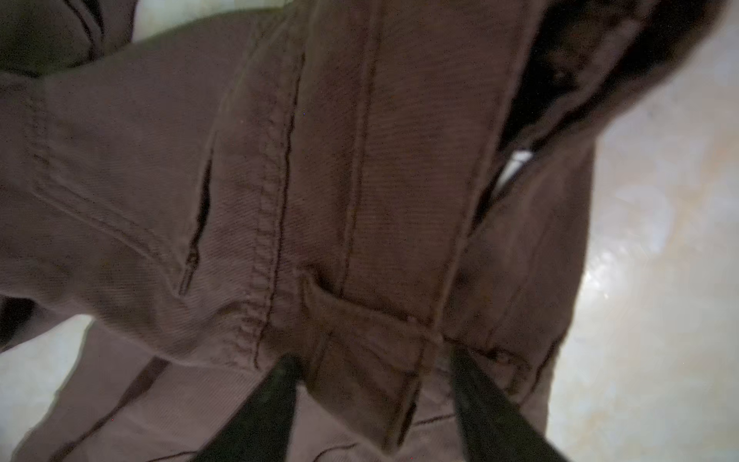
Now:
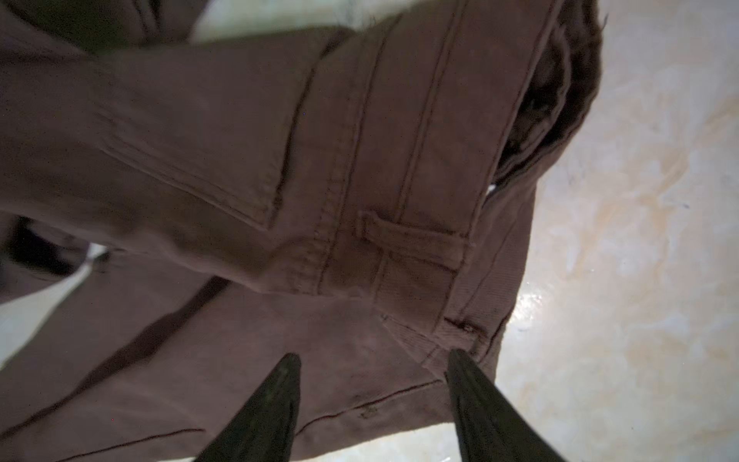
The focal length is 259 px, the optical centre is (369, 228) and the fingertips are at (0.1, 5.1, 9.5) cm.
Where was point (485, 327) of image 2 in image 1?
[528, 355]
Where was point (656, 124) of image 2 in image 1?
out of view
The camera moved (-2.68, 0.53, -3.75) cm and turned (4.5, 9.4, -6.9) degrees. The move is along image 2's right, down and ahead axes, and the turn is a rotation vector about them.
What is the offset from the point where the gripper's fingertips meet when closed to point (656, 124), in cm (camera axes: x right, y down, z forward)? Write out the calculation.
In image 1: out of view, so can't triangulate
Depth by eye ≈ 13.9 cm
Right of the camera ≈ 15.5 cm
Down from the camera ≈ -5.2 cm
Offset = (right, down, depth) - fingertips = (15.5, -5.2, 13.9) - (0.1, 5.1, 9.5) = (15.4, -10.3, 4.4) cm
Between the fingers? no
